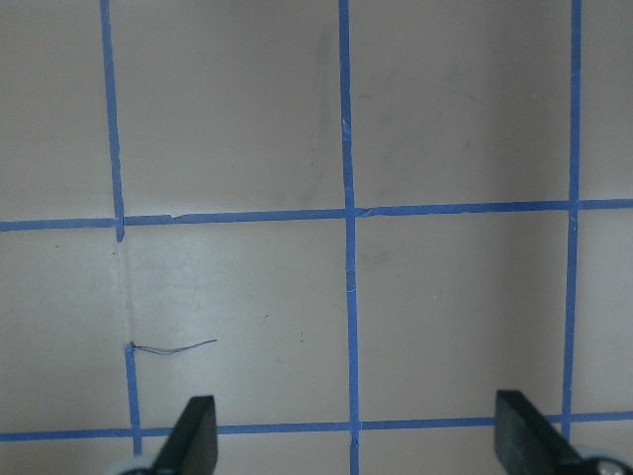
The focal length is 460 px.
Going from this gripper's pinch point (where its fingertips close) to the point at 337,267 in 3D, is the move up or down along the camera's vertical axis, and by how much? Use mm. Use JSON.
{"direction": "up", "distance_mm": 25}

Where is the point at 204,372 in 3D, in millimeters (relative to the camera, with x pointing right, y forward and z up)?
(-127, 512, -150)

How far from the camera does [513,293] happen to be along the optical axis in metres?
0.501

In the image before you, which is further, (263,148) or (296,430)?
(296,430)

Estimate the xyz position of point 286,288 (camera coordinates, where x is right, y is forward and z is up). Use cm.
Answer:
(-3.5, 50.1, -5.5)

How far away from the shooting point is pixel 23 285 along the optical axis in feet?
1.641

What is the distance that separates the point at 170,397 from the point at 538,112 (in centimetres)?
50.3

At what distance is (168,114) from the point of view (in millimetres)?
479

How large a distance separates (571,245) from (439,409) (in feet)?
0.754

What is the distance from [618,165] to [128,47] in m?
0.527

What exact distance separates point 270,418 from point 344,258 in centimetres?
20.0

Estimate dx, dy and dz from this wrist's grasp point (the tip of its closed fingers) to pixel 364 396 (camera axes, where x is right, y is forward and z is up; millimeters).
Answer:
(40, 355, -120)

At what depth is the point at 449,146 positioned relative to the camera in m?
0.483

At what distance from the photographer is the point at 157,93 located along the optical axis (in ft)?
1.562

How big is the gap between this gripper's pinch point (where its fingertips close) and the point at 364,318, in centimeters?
34.8

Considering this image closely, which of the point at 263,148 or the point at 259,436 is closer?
the point at 263,148

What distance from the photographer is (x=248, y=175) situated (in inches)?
19.14

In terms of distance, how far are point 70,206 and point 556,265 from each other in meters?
0.526

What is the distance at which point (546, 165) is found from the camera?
485 mm

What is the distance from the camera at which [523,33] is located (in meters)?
0.469

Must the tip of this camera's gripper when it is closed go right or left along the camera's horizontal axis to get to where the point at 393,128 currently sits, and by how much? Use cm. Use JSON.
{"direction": "right", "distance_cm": 6.6}

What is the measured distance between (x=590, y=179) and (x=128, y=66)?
1.636ft

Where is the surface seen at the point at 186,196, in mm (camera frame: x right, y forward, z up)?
(-140, 489, 44)

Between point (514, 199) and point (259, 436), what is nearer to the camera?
point (514, 199)

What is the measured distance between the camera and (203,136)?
0.481m
